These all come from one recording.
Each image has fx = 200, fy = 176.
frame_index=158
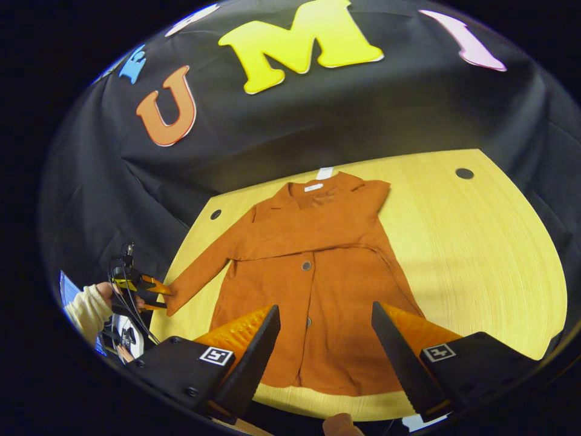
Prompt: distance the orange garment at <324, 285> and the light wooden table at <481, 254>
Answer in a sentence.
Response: The distance from the orange garment at <324, 285> to the light wooden table at <481, 254> is 30.6 cm.

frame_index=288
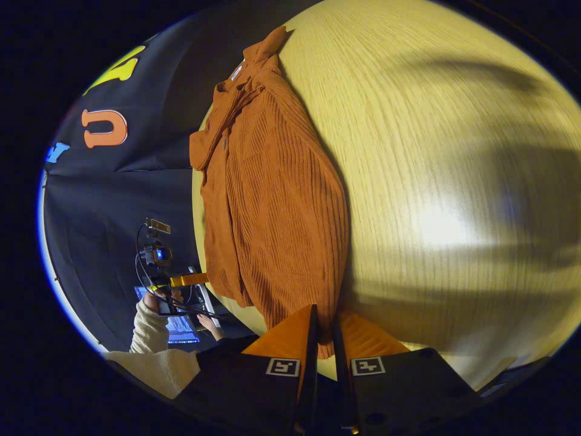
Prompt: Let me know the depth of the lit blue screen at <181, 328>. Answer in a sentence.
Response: The distance between the lens and the lit blue screen at <181, 328> is 89.2 cm.

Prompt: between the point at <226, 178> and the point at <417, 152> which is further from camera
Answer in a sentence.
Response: Between the point at <226, 178> and the point at <417, 152>, the object deeper in the scene is the point at <226, 178>.

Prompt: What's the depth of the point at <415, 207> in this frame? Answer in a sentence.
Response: The point at <415, 207> lies at roughly 9.0 cm from the camera.

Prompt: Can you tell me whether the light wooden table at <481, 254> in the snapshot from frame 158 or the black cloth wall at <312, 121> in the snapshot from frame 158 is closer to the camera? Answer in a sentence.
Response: Looking at the light wooden table at <481, 254> in the snapshot from frame 158 and the black cloth wall at <312, 121> in the snapshot from frame 158, what sits nearer the lens is the light wooden table.

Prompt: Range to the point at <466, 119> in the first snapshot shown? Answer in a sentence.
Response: In camera coordinates, the point at <466, 119> in the first snapshot shown has a depth of 31.3 cm.

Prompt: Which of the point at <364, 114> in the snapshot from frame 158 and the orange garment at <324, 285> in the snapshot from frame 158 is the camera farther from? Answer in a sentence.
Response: Seen from the camera, of the point at <364, 114> in the snapshot from frame 158 and the orange garment at <324, 285> in the snapshot from frame 158 the further one is the point at <364, 114> in the snapshot from frame 158.

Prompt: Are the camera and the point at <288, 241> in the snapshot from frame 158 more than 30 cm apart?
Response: Yes.

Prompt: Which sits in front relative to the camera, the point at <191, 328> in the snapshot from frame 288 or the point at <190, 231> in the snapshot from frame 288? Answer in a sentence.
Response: From the camera's viewpoint, the closer of the point at <191, 328> in the snapshot from frame 288 and the point at <190, 231> in the snapshot from frame 288 is the point at <191, 328> in the snapshot from frame 288.

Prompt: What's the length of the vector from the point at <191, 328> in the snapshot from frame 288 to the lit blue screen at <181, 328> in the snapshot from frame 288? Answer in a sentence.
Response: As the crow flies, the point at <191, 328> in the snapshot from frame 288 to the lit blue screen at <181, 328> in the snapshot from frame 288 is 7.7 cm.

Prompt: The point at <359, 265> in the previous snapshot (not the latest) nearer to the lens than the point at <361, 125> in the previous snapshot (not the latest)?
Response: Yes.

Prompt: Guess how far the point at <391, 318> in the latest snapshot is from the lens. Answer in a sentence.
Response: Relative to the camera, the point at <391, 318> in the latest snapshot sits at a depth of 10.0 cm.

